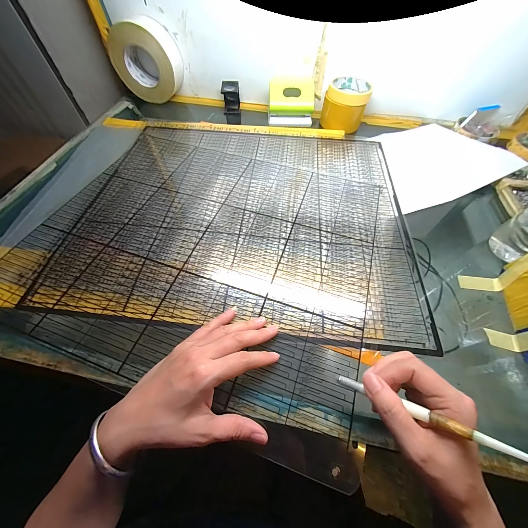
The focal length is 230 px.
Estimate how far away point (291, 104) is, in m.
0.474
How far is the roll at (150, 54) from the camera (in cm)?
52.6
